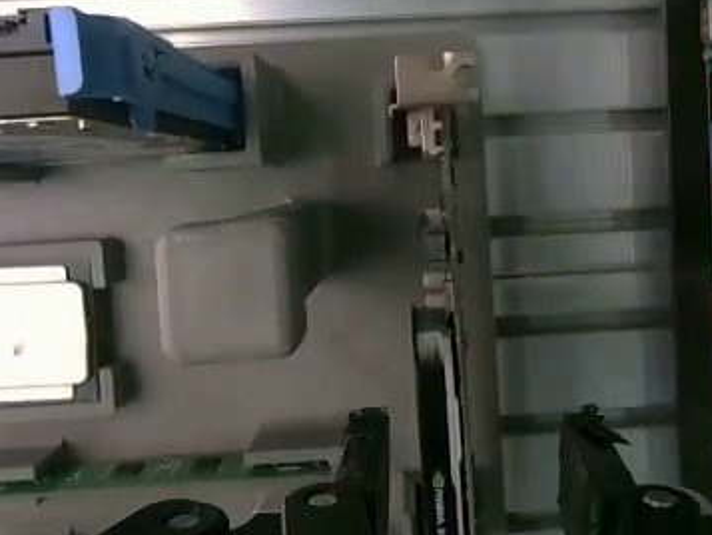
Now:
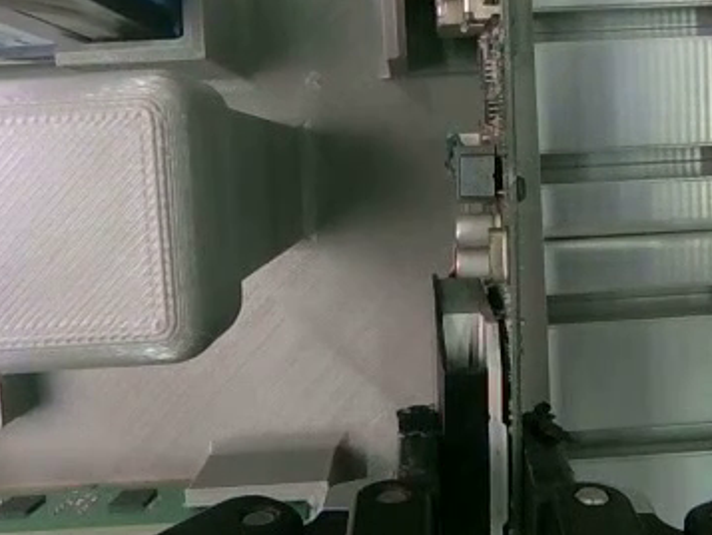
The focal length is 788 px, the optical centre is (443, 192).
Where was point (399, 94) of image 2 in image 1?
[389, 174]
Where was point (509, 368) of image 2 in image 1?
[458, 367]
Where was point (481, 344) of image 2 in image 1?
[441, 352]
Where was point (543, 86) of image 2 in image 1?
[494, 168]
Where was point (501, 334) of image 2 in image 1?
[453, 346]
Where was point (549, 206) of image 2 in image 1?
[497, 253]
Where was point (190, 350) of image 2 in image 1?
[287, 356]
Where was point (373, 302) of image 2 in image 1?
[373, 323]
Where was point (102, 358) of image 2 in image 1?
[246, 360]
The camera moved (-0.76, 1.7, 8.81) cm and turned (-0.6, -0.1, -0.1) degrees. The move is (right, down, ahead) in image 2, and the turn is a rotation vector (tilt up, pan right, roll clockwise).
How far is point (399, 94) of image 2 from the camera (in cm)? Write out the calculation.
Same point in image 1: (389, 174)
Lens distortion: small
Without the rotation = (389, 174) rotated by (0.6, 0.1, 0.1) degrees = (390, 166)
Disparity in y = 166 - 94 = 72 px
Pixels from centre = 166 - 192 = -26 px
Depth = (focal length × move down - pixels from centre × move ahead) / disparity = (788 × 1.7 - (-26) × 8.81) / 72 = (1339.6 - (-229.06)) / 72 = 1568.66 / 72 = 21.8 cm
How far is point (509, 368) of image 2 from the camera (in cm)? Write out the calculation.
Same point in image 1: (458, 367)
Lens distortion: small
Without the rotation = (458, 367) rotated by (0.6, 0.1, 0.1) degrees = (459, 358)
Disparity in x = 459 - 509 = -50 px
Pixels from centre = 459 - 443 = 16 px
Depth = (focal length × move right - pixels from centre × move ahead) / disparity = (788 × (-0.76) - 16 × 8.81) / (-50) = (-598.88 - 140.96) / (-50) = -739.84 / (-50) = 14.8 cm
